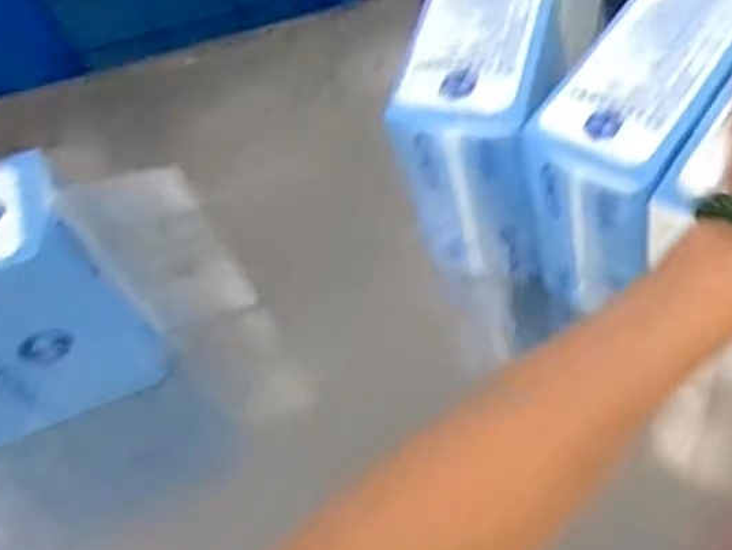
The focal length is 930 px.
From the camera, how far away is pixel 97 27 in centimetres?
159.7

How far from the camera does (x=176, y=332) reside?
683 millimetres

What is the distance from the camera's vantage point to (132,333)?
26.31 inches

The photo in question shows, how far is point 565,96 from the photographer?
21.74 inches

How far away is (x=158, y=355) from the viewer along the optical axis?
0.687m

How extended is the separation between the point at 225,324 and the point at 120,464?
0.109 meters

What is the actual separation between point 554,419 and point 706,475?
386 mm

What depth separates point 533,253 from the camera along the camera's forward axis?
64.3 cm

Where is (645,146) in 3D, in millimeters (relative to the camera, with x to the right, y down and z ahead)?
(162, -74, 517)

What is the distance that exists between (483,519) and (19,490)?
1.312 feet

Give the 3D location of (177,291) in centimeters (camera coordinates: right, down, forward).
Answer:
(-11.5, 0.9, 67.0)

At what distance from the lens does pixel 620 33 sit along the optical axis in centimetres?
56.7

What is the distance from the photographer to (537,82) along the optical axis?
0.564 metres

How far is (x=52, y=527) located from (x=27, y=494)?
1.02 inches

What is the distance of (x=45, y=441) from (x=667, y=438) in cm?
41.2

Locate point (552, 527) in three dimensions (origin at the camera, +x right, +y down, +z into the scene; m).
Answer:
(0.071, 0.095, 0.349)

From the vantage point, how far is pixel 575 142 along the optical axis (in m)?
0.526

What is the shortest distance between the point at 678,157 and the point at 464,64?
154mm
